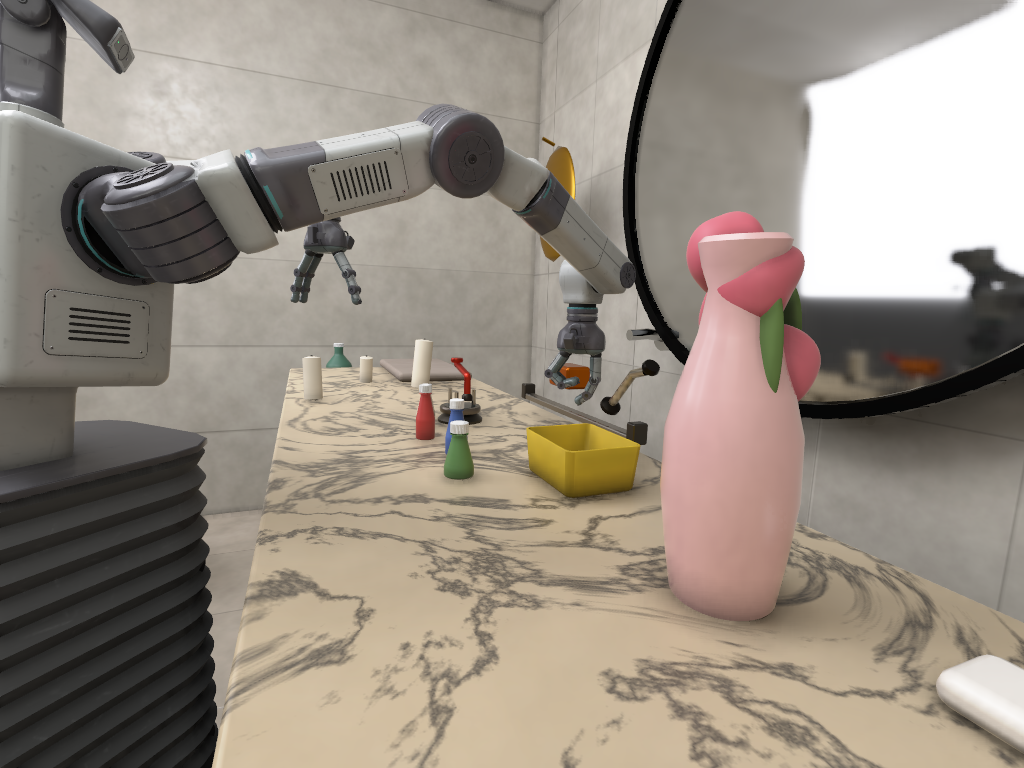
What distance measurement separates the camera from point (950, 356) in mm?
1002

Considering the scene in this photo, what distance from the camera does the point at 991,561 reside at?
109.2cm

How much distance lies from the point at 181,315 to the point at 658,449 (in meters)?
2.377

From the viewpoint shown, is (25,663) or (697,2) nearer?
(25,663)

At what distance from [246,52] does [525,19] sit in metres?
1.541

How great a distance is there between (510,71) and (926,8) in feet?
7.762

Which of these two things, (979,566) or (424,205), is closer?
(979,566)

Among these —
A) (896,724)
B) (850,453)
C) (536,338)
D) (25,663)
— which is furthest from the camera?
(536,338)

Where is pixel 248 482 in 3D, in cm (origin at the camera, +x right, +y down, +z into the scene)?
(-143.3, 53.5, 274.9)

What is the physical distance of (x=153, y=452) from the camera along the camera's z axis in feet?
2.231

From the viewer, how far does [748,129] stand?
56.54 inches

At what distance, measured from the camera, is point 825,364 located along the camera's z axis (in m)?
1.243

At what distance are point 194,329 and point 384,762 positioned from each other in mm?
2757

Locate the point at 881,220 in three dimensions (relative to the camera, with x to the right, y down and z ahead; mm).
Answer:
(814, -360, 1114)

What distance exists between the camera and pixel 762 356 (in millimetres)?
420

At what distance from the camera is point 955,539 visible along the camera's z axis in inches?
45.36

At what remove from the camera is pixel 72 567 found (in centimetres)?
58.9

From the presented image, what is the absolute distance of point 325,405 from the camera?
4.519ft

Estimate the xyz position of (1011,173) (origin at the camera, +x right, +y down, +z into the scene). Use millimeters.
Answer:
(897, -378, 909)

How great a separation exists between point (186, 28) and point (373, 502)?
279.4 cm

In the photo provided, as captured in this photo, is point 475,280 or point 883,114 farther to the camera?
point 475,280

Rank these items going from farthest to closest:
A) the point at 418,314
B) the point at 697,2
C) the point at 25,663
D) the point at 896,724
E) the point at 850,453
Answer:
the point at 418,314, the point at 697,2, the point at 850,453, the point at 25,663, the point at 896,724

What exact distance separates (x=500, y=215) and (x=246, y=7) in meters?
1.576
